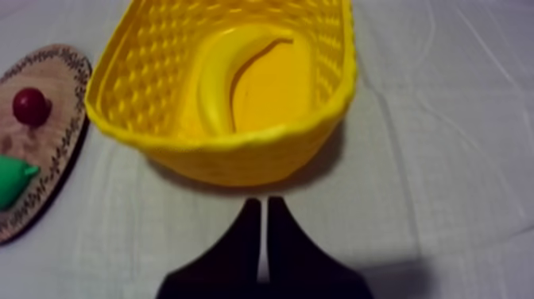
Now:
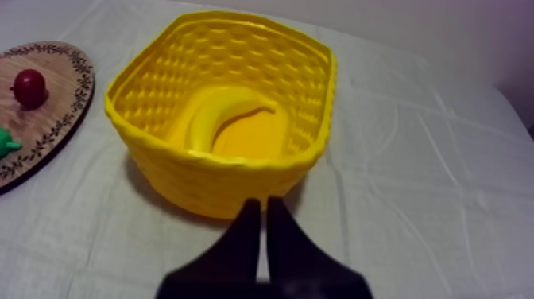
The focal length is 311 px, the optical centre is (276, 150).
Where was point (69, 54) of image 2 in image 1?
[60, 54]
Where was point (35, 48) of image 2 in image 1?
[27, 62]
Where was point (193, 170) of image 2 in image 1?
[202, 156]
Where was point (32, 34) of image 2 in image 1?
[22, 47]
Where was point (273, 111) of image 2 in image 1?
[291, 41]
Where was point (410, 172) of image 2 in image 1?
[460, 77]
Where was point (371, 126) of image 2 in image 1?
[405, 30]
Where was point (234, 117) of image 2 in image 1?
[247, 60]
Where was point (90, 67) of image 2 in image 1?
[84, 59]
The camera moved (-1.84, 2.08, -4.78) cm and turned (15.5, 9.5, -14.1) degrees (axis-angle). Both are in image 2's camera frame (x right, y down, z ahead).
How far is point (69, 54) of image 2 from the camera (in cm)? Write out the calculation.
In image 1: (60, 54)
Lens distortion: too large to triangulate
Depth ≈ 38.3 cm
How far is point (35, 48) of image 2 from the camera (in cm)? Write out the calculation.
In image 1: (27, 62)
Lens distortion: too large to triangulate
Depth ≈ 38.2 cm
